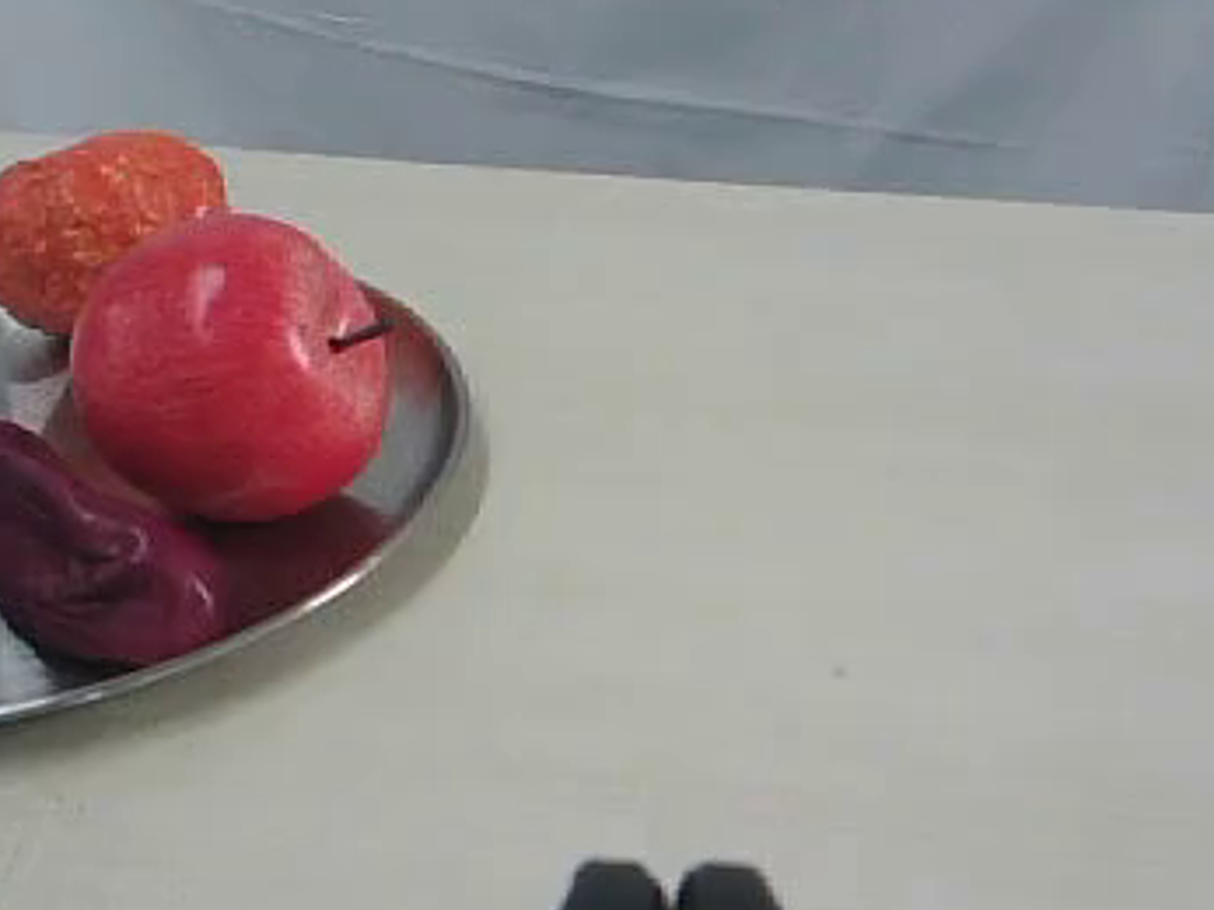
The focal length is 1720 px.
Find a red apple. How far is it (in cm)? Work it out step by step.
Location: (232, 397)
Edges: (173, 228), (287, 514)
Span in the image = sqrt((287 - 173)**2 + (514 - 228)**2) = 308 px
Actual span ~ 8.1 cm
Distance = focal length * actual span / span in the image = 1720 * 8.1 / 308 = 45.2 cm
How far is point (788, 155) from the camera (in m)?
1.078
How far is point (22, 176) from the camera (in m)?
0.531
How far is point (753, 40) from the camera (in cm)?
104.2
